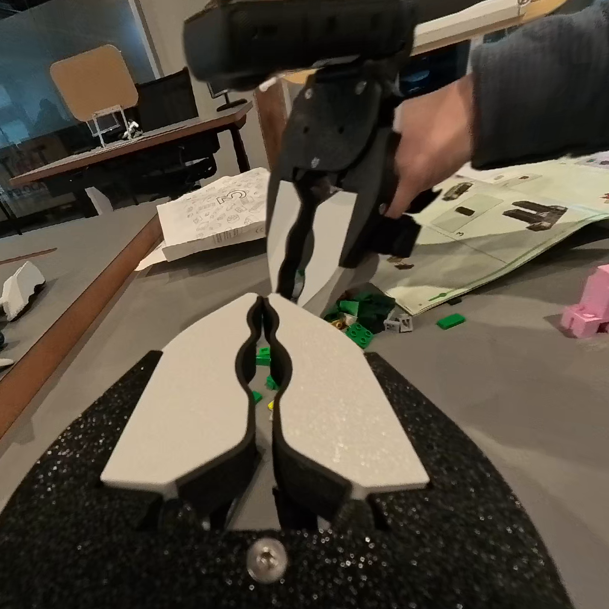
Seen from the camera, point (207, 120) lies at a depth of 156.8 centimeters.
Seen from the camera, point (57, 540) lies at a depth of 4.9 centimeters.
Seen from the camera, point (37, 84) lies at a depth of 329.2 centimeters.
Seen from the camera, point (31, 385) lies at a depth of 25.6 centimeters.
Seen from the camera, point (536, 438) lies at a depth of 17.4 centimeters.
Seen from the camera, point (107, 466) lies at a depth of 6.0 centimeters.
